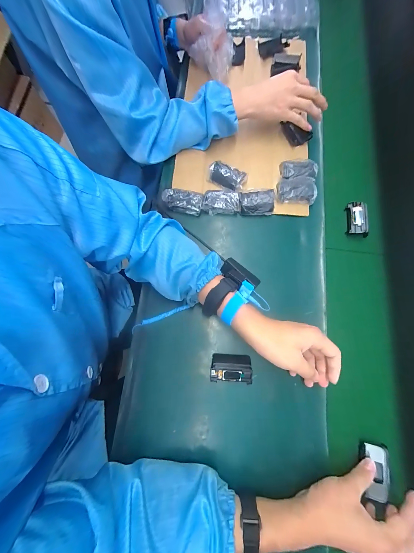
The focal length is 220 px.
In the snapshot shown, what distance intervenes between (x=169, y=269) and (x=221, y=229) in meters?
0.163

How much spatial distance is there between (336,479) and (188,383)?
0.266 metres

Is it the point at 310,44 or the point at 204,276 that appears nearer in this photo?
the point at 204,276

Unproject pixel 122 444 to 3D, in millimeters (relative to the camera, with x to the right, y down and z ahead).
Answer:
(-143, 283, 366)

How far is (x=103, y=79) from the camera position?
38.4cm

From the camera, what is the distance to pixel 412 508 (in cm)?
30.0

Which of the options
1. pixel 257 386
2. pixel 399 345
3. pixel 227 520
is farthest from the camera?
pixel 399 345

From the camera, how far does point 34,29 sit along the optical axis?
0.387m

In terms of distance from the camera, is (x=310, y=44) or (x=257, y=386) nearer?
(x=257, y=386)

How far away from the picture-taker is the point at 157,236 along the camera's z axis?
36.2cm

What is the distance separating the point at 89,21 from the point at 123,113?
0.381ft

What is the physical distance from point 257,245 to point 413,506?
0.451 m

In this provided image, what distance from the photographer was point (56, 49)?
0.392 metres

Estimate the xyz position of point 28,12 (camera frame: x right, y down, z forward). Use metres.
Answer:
(-0.296, -0.438, 0.361)

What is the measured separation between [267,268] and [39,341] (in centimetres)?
37.5

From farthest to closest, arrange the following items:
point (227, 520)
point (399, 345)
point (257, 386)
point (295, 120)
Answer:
point (399, 345) > point (295, 120) > point (257, 386) > point (227, 520)

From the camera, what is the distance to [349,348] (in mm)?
480

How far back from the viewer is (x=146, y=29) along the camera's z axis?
47.2 cm

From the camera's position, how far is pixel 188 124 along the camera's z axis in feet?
1.502

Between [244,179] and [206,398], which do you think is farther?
[244,179]

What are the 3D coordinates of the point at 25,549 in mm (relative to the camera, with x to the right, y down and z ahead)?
(-171, 257, 205)

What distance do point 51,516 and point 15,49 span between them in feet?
5.562

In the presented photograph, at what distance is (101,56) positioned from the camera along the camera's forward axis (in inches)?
14.11
